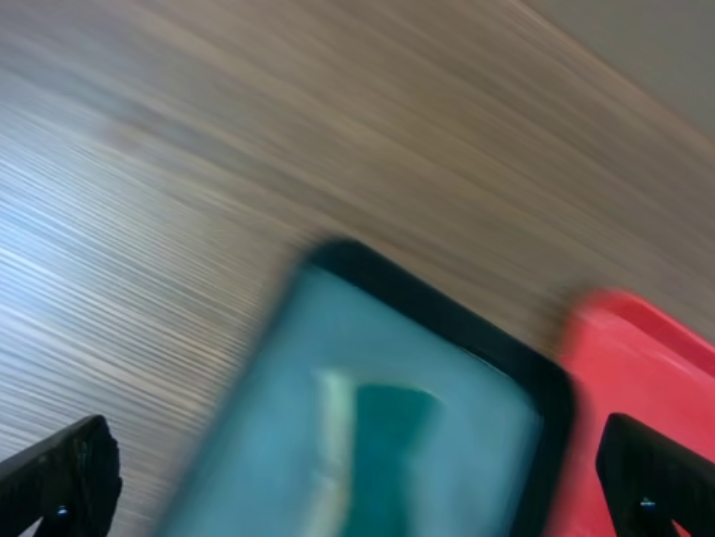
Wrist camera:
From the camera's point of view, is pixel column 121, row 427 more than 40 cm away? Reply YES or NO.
NO.
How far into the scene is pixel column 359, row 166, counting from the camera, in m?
0.301 m.
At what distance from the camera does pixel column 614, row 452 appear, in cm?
8.9 cm.
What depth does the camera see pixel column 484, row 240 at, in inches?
12.6 in.
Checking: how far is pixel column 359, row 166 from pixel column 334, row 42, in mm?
87 mm.
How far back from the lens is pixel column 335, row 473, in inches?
9.9 in.
